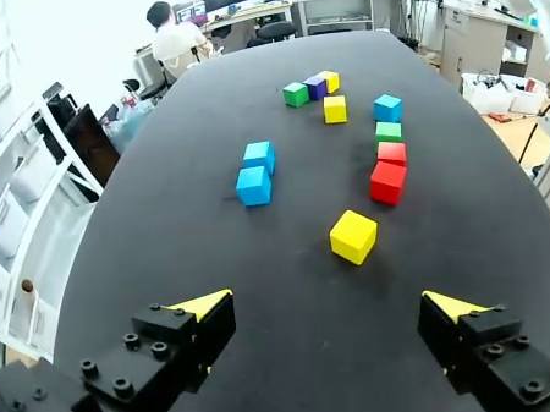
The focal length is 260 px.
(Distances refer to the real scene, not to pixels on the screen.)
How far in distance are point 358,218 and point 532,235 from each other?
0.202 m

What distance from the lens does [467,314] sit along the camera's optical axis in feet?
0.217

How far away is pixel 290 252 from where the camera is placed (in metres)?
0.245

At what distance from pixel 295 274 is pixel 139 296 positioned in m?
0.183

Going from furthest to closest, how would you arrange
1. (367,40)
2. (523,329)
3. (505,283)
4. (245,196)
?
(367,40) → (245,196) → (505,283) → (523,329)

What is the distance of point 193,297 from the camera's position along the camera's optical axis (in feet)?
0.784

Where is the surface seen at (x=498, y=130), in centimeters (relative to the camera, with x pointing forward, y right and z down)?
(125.2, 154.6, -55.0)

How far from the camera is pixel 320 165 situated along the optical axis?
0.308m

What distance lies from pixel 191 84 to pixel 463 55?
192.7 centimetres

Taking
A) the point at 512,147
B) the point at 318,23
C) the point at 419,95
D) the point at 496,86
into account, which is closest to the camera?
the point at 419,95

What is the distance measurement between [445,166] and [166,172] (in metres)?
0.400

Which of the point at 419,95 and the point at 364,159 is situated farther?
the point at 419,95

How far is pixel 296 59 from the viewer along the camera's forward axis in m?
0.571

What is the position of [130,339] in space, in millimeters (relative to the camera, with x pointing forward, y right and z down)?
(69, -52, 44)

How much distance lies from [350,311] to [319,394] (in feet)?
0.247

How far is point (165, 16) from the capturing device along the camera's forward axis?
5.031 feet

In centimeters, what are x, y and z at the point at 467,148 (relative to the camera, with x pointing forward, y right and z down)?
(26.5, 25.2, -7.8)

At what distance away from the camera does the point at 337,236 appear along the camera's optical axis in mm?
208

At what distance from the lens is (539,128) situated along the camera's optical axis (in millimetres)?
1145

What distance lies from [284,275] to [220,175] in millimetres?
175

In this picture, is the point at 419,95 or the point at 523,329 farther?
the point at 419,95

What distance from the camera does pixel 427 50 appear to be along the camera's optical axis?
2.006 metres

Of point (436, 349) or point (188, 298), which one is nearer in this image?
point (436, 349)
